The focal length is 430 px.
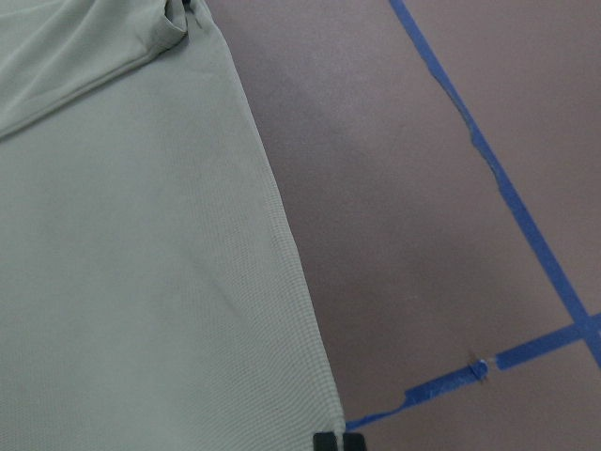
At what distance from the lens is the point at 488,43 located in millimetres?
339

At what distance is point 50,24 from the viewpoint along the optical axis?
374mm

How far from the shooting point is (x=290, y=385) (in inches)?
9.97

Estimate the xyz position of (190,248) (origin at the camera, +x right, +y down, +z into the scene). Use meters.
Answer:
(-0.079, 0.017, 0.309)

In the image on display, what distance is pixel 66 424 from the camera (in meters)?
0.305

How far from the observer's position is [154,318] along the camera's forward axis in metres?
0.309

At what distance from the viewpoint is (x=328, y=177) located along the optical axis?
0.332 m

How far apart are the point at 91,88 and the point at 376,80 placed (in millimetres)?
235

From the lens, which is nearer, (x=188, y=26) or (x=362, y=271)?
(x=362, y=271)

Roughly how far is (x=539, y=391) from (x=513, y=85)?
0.217 meters

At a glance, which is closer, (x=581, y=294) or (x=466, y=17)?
(x=581, y=294)

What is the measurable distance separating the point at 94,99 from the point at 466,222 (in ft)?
1.021

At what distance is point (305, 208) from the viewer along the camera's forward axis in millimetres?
328

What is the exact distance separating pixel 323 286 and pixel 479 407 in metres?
0.128

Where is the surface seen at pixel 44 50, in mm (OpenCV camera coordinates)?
(-222, -150, 374)

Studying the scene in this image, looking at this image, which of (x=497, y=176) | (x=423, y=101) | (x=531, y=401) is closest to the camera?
(x=531, y=401)

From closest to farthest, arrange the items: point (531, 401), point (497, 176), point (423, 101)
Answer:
point (531, 401) → point (497, 176) → point (423, 101)

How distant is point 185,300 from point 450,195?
0.667 ft

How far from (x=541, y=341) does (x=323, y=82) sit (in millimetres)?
247

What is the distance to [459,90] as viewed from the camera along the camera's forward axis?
0.333 metres

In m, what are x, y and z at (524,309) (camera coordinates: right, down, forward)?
(0.148, 0.057, 0.289)

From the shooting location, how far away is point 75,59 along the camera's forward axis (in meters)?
0.365
